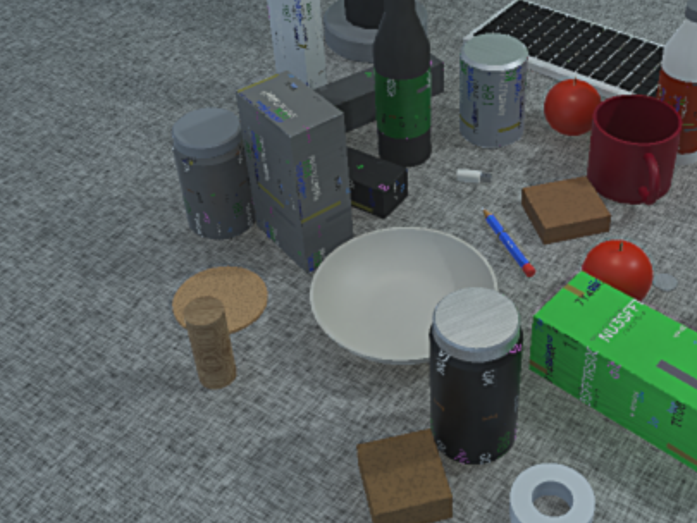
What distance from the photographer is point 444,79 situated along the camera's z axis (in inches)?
48.68

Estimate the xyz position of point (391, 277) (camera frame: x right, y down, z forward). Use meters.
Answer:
(0.042, 0.016, 0.980)

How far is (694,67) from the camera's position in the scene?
39.44 inches

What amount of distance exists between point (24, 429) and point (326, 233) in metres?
0.315

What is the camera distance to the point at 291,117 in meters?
0.907

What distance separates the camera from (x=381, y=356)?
0.865 metres

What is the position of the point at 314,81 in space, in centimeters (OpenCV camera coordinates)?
(-4.0, -20.8, 117.1)

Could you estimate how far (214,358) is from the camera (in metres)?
0.876

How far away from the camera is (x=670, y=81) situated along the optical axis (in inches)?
40.46

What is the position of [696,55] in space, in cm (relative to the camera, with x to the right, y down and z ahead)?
(35.3, -20.9, 99.7)

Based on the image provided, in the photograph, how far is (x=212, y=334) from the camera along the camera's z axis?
857mm

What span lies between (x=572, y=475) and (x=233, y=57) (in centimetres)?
74.1

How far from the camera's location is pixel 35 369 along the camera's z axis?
93.6cm

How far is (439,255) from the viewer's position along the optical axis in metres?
0.977
